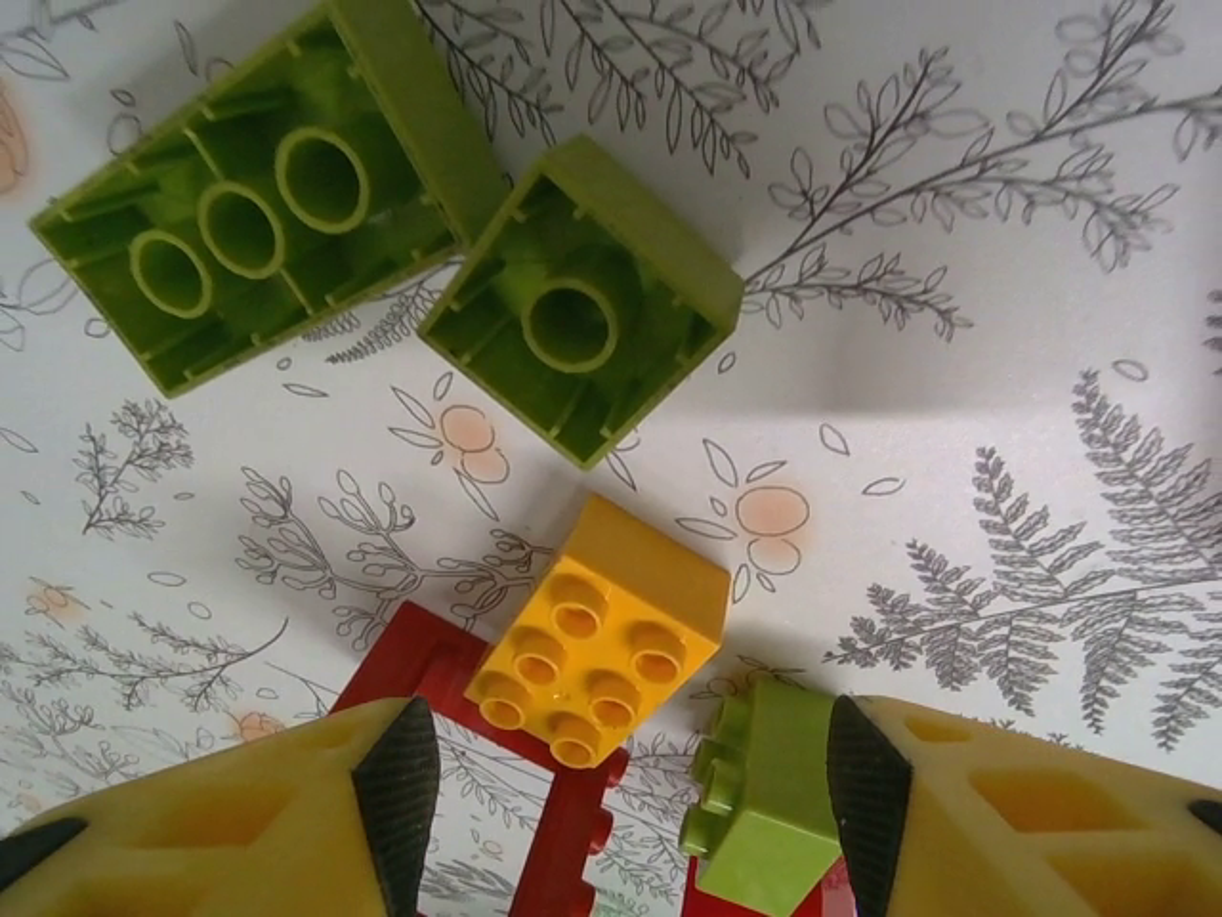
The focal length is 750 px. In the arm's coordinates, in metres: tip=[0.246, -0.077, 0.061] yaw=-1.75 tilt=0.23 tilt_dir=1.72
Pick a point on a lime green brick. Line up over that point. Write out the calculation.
Lime green brick: at (760, 831)
Where the gripper would land: (689, 508)
Offset right in the image ~ 0.019 m
Offset up in the image ~ -0.047 m
Image right, in the arm's axes = (cos(yaw), sin(yaw)) = (cos(-1.75), sin(-1.75)) = (-0.178, -0.984)
Image up, in the arm's axes = (-sin(yaw), cos(yaw)) = (0.984, -0.178)
Move = offset right * image right + offset up * image up = 0.019 * (-0.178, -0.984) + (-0.047) * (0.984, -0.178) = (-0.050, -0.010) m
Goal = tip + move = (0.246, -0.077) + (-0.050, -0.010) = (0.196, -0.087) m
Length of the move = sqrt((-0.050)**2 + (-0.010)**2) = 0.051 m
Lined up before moving (within 0.02 m)? 0.051 >= 0.02, so no
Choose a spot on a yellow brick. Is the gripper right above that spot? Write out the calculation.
Yellow brick: at (621, 621)
Where the gripper would land: (689, 508)
Offset right in the image ~ -0.009 m
Offset up in the image ~ -0.014 m
Image right, in the arm's axes = (cos(yaw), sin(yaw)) = (cos(-1.75), sin(-1.75)) = (-0.178, -0.984)
Image up, in the arm's axes = (-sin(yaw), cos(yaw)) = (0.984, -0.178)
Move = offset right * image right + offset up * image up = -0.009 * (-0.178, -0.984) + (-0.014) * (0.984, -0.178) = (-0.012, 0.011) m
Goal = tip + move = (0.246, -0.077) + (-0.012, 0.011) = (0.234, -0.066) m
Length of the move = sqrt((-0.012)**2 + 0.011**2) = 0.016 m
Lined up (within 0.02 m)? 0.016 < 0.02, so yes
